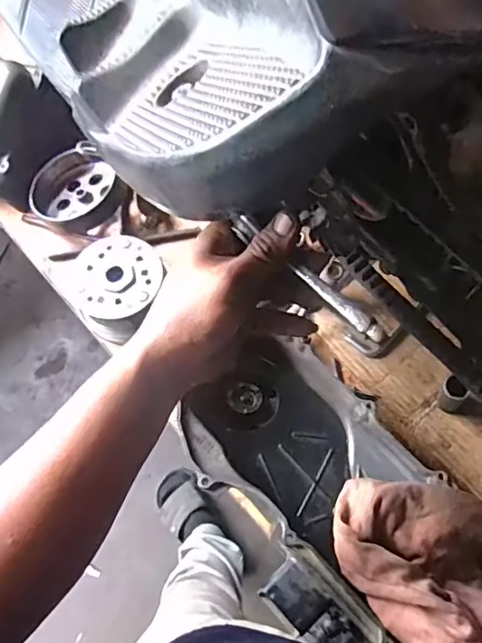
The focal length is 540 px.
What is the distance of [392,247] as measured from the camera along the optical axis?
1.397 ft

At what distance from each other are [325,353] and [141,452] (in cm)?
32.0

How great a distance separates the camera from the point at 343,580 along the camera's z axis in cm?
43.5

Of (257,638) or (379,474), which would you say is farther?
(379,474)

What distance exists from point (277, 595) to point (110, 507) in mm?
185

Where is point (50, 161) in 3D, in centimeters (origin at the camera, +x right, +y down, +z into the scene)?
(-24.0, -20.2, 75.8)

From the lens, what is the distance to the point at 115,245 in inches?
26.16

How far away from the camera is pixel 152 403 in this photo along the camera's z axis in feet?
1.168

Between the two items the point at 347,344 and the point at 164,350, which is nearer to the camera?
the point at 164,350

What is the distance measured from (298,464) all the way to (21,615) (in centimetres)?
27.2

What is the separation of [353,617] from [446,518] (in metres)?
0.117

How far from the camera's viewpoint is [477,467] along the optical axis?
556 mm

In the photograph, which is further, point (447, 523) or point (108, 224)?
point (108, 224)

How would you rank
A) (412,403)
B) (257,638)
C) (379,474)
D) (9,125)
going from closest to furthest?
(257,638)
(379,474)
(412,403)
(9,125)

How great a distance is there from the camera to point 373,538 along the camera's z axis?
451mm

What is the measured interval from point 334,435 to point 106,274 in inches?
12.38

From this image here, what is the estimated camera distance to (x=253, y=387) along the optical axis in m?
0.564

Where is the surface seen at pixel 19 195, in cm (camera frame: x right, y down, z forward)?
(-27.6, -15.7, 75.3)

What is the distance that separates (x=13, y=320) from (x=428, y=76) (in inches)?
60.56

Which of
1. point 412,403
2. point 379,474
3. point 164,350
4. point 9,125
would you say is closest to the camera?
point 164,350

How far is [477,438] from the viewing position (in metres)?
0.568

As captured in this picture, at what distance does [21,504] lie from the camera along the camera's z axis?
0.338 metres

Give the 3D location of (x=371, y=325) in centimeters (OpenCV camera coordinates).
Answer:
(8.0, 0.3, 32.1)
